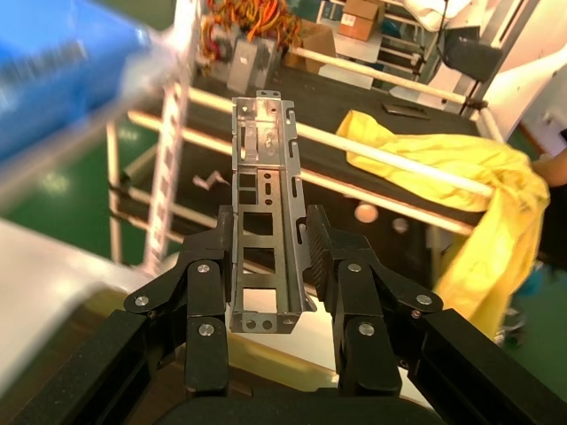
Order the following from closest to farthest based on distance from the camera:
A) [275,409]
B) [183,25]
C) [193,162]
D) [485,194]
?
1. [275,409]
2. [183,25]
3. [485,194]
4. [193,162]

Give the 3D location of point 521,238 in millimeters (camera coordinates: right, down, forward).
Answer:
(623, 69, 1068)

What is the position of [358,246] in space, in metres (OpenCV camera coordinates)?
(0.025, 0.012, 0.136)

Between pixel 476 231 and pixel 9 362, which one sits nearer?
pixel 9 362

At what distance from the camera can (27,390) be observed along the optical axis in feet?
1.278

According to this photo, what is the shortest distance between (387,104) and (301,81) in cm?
32.5

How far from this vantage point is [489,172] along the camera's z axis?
3.393ft

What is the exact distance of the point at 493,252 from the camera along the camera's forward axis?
1.030 meters

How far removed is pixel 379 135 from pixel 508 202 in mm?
366

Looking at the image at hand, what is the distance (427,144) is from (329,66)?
0.661 metres

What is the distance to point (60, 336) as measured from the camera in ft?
1.433

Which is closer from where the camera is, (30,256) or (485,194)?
(30,256)

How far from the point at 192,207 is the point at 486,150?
0.870 metres

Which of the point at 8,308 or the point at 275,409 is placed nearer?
the point at 275,409

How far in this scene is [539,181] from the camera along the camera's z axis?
3.391 feet

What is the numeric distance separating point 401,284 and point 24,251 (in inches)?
23.92

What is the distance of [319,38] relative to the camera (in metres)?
1.556

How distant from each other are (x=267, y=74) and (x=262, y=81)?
2.8 centimetres

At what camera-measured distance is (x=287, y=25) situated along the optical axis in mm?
1342

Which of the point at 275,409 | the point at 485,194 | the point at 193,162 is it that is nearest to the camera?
the point at 275,409

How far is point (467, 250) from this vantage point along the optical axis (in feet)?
3.418

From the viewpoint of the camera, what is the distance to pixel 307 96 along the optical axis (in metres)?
1.254

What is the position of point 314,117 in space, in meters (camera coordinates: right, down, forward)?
(0.087, -0.280, 1.151)
